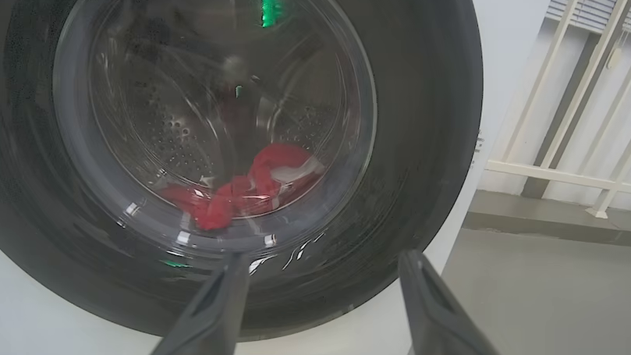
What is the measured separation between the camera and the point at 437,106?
13.53 inches

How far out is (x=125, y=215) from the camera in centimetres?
39.8

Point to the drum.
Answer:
(167, 132)

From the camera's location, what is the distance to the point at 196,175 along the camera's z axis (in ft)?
1.544

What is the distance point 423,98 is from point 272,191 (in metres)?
0.226

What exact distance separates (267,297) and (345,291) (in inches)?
3.35

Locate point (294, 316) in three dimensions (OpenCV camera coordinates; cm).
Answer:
(-2.3, 15.2, 40.9)

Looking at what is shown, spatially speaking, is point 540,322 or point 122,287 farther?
point 540,322

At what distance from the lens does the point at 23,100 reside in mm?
323

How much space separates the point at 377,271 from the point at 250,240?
5.91 inches

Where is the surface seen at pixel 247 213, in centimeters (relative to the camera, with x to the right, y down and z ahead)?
(-8.5, 4.6, 47.8)

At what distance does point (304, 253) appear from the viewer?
0.412 m

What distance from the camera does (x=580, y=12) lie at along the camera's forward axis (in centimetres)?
114.7

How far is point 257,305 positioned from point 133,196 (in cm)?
18.2

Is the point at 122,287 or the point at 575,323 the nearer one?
the point at 122,287

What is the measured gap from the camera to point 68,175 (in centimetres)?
36.1

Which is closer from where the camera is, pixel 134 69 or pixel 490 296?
pixel 134 69

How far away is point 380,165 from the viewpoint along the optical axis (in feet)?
1.235
